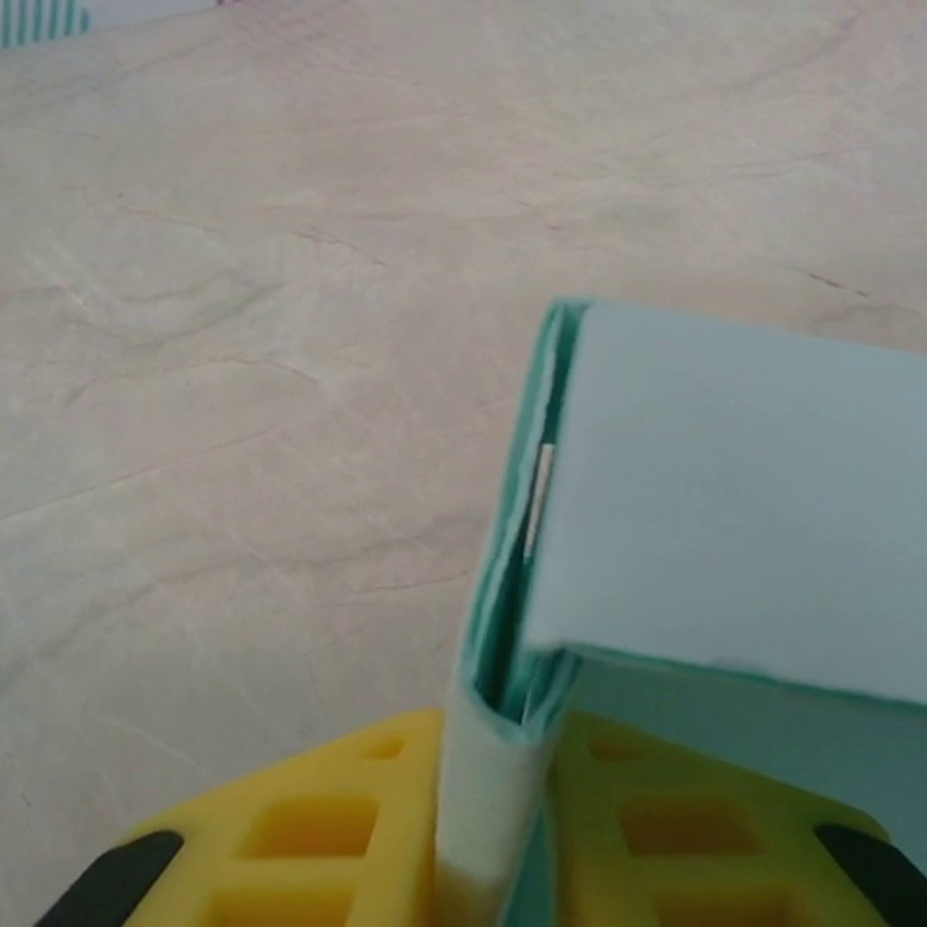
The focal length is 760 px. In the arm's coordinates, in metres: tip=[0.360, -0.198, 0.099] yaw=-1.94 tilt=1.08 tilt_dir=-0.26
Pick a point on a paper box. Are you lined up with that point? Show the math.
Paper box: at (819, 561)
Going straight down, the gripper lands at: (495, 752)
Gap right in the image ≈ 0.035 m
Gap up in the image ≈ 0.007 m
Image right, in the arm's axes = (cos(yaw), sin(yaw)) = (cos(-1.94), sin(-1.94)) = (-0.361, -0.933)
Image up, in the arm's axes = (-sin(yaw), cos(yaw)) = (0.933, -0.361)
Move = gap right × image right + gap up × image up = 0.035 × (-0.361, -0.933) + 0.007 × (0.933, -0.361) = (-0.006, -0.035) m
Goal = tip + move = (0.360, -0.198) + (-0.006, -0.035) = (0.354, -0.233) m
Length of the move = √((-0.006)² + (-0.035)²) = 0.036 m
Lined up (within 0.02 m)? 0.036 ≥ 0.02, so no
